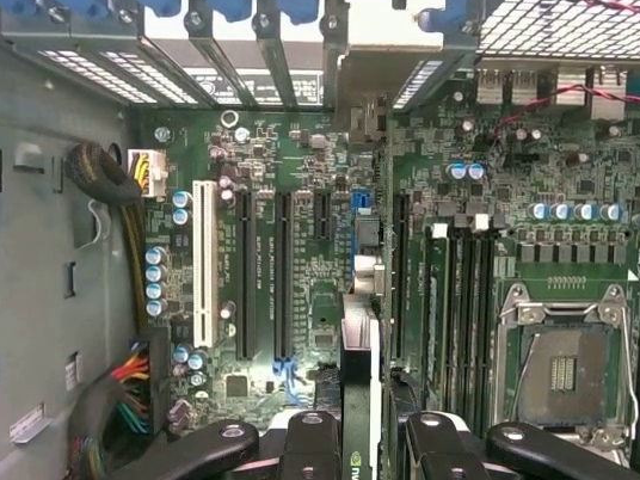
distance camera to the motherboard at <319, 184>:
252 millimeters
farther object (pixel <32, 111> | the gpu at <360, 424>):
pixel <32, 111>
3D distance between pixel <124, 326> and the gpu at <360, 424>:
165 millimeters
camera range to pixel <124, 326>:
248 millimeters
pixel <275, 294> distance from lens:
256 millimeters
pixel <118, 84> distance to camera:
199 millimeters
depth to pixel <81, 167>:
189 millimeters
